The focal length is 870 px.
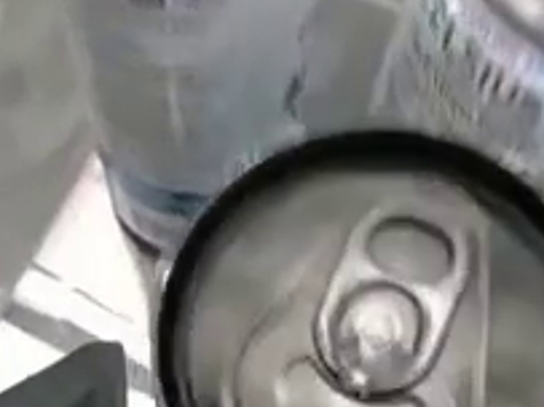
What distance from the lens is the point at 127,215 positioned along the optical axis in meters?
0.253

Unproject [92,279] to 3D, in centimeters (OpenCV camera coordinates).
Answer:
(-5.7, 2.4, 27.4)

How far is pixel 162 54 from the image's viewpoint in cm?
16.2

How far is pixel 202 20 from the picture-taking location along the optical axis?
0.153m

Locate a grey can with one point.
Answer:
(384, 349)

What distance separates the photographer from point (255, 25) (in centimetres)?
16.0

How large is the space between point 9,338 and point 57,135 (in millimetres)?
72

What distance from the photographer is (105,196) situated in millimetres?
287

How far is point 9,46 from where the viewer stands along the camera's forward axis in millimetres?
310

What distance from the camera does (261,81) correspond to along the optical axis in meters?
0.178

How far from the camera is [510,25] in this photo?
128 mm

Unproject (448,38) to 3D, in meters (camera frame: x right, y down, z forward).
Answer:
(0.028, -0.026, 0.138)
